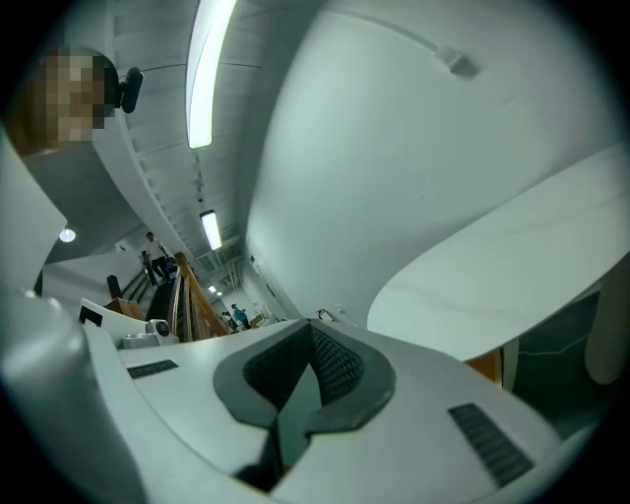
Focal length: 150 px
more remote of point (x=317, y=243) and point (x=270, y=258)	point (x=270, y=258)
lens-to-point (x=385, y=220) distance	2.6 feet
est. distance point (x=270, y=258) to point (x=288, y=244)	2.7 feet
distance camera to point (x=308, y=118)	2.7 feet
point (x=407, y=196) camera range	2.1 feet
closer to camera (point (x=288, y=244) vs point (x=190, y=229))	point (x=288, y=244)
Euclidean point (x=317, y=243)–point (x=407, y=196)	2.8 feet
